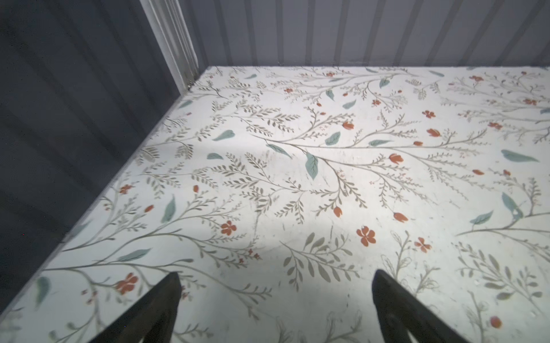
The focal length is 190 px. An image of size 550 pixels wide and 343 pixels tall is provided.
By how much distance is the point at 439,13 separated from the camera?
0.311 metres

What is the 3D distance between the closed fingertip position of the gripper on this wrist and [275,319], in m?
0.068

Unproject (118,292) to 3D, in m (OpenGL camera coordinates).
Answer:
(-0.129, -0.094, -0.160)

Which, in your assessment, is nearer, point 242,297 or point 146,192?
point 242,297

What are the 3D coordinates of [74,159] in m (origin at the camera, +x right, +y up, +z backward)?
(-0.253, 0.014, -0.243)

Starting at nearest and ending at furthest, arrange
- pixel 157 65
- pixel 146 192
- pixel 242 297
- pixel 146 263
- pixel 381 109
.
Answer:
pixel 242 297 < pixel 146 263 < pixel 146 192 < pixel 381 109 < pixel 157 65

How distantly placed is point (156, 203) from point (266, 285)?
5.71 inches

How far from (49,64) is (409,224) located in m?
0.405

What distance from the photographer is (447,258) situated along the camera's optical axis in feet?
0.516

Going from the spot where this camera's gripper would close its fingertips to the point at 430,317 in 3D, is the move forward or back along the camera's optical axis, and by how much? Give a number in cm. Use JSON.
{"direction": "back", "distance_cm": 3.0}

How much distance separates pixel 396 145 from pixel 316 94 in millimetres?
148

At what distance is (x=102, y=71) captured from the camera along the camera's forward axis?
0.267m

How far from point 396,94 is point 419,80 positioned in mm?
65

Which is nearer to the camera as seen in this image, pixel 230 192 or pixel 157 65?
pixel 230 192

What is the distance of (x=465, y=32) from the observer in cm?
32.2

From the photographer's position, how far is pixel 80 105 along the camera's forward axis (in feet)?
0.805

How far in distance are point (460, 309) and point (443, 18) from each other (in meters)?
0.399

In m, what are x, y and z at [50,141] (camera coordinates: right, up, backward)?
(-0.255, 0.032, -0.219)

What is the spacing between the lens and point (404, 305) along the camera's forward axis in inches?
2.82

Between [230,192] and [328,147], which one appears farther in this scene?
[328,147]

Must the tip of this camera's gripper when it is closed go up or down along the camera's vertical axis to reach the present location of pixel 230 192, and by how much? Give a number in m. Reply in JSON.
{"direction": "up", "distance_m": 0.029}

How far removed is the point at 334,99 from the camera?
0.311 metres

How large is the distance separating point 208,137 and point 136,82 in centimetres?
17.6

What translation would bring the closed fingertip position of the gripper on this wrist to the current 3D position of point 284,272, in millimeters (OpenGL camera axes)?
(9, -28, -65)

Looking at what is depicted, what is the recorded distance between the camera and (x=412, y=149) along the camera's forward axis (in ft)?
0.766

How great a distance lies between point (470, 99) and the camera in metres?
0.288

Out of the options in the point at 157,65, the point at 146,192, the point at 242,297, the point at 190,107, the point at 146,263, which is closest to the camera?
the point at 242,297
